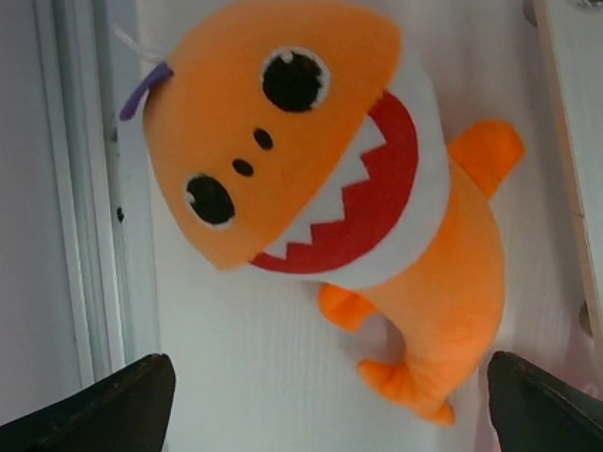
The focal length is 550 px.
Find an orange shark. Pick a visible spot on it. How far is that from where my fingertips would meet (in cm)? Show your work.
Where the fingertips would meet: at (328, 368), depth ≈ 14.9 cm
Orange shark: at (304, 163), depth ≈ 18.8 cm
Forward = object depth - fingertip depth = 18.8 - 14.9 = 3.9 cm
Right of the fingertips ≈ -0.8 cm
Down from the fingertips ≈ -6.5 cm
Total distance = √(forward² + right² + down²) = √(3.9² + (-0.8)² + (-6.5)²) = 7.6 cm
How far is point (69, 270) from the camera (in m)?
0.350
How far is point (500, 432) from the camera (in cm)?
13.9
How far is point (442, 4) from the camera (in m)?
0.256
